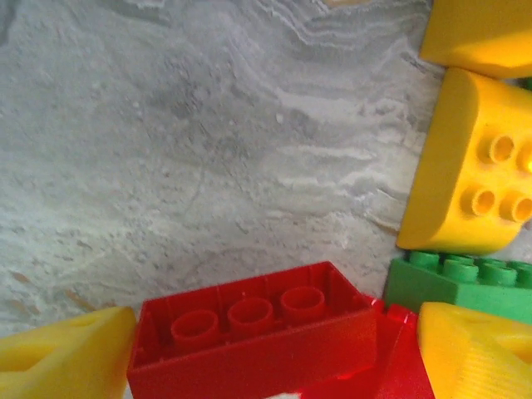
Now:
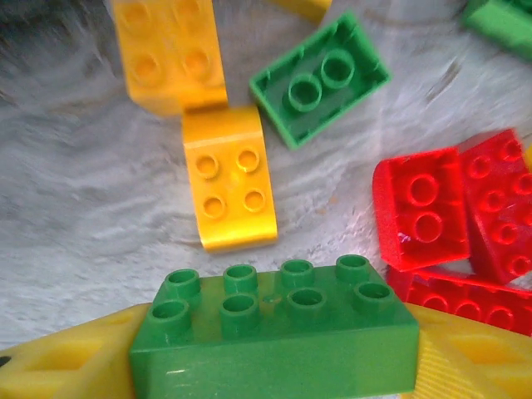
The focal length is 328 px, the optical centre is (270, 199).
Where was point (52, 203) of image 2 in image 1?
[246, 115]
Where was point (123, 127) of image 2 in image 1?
[375, 51]
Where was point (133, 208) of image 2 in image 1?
[341, 161]
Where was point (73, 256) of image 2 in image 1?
[243, 197]
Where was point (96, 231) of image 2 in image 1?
[286, 175]
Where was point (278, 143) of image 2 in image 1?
hidden
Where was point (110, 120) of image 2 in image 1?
[364, 34]
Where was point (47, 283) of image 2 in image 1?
[195, 223]
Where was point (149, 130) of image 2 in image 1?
[401, 68]
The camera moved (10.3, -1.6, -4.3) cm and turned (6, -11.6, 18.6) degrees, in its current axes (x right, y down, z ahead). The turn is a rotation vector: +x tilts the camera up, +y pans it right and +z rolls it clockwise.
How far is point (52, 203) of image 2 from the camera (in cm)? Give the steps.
In image 1: (246, 115)
Lens distortion: small
Corrected for the turn = (246, 115) rotated by (-6, 11.6, -18.6) degrees = (292, 152)
Disparity in x = 292 − 52 = 240 px
Pixels from centre = 292 − 270 = 22 px
Depth = (focal length × move right − pixels from centre × move ahead) ÷ disparity = (328 × 10.3 − 22 × (-4.3)) ÷ 240 = (3378.4 − (-94.6)) ÷ 240 = 3473 ÷ 240 = 14.5 cm
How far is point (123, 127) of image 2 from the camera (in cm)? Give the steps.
In image 1: (375, 51)
Lens distortion: small
Corrected for the turn = (375, 51) rotated by (-6, 11.6, -18.6) degrees = (395, 45)
Disparity in x = 395 − 123 = 272 px
Pixels from centre = 395 − 270 = 125 px
Depth = (focal length × move right − pixels from centre × move ahead) ÷ disparity = (328 × 10.3 − 125 × (-4.3)) ÷ 272 = (3378.4 − (-537.5)) ÷ 272 = 3915.9 ÷ 272 = 14.4 cm
